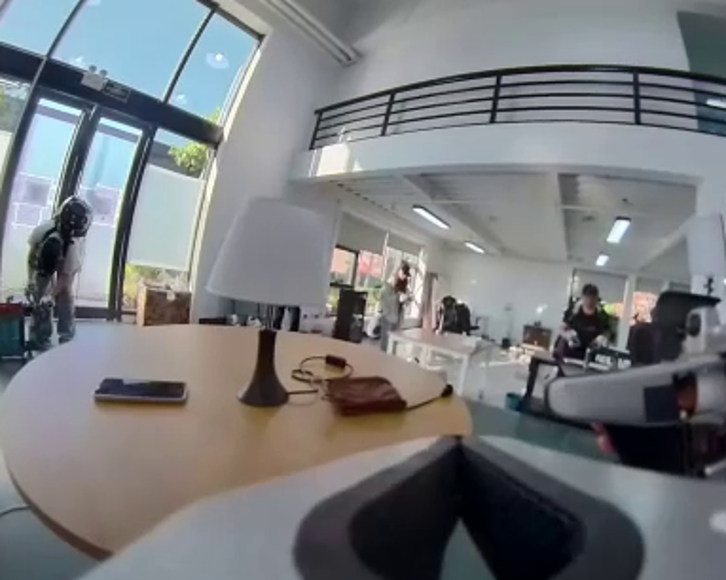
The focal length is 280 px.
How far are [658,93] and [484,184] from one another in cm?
226.5

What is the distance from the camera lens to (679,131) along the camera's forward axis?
1.247 meters

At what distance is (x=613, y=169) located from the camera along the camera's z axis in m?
1.733

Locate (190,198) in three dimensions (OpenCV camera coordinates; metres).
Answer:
(-2.368, -1.213, 3.730)

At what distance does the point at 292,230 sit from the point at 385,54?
4838mm

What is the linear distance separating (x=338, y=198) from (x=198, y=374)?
494.3 centimetres

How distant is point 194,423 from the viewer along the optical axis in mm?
407

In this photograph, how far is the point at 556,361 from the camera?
207.6 centimetres

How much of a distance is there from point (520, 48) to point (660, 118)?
5.873 ft

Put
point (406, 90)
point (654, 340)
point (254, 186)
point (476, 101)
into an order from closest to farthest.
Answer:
point (654, 340) → point (476, 101) → point (406, 90) → point (254, 186)

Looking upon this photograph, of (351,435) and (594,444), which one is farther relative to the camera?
(594,444)

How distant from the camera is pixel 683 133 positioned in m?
1.226

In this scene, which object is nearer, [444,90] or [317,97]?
[444,90]

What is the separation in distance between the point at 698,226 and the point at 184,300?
487.0 centimetres

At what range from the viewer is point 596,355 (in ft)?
5.914

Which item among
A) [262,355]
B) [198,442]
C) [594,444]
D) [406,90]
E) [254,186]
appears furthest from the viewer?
[254,186]

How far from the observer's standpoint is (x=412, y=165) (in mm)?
3035

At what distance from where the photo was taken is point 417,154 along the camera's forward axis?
299.0 centimetres

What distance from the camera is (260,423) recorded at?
0.441m

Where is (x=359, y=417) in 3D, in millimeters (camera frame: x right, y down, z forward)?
(-14, 230, 497)

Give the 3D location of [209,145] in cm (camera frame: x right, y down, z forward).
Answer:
(-217.4, -193.6, 368.5)

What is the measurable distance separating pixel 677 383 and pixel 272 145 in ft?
15.856

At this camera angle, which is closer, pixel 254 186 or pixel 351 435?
pixel 351 435
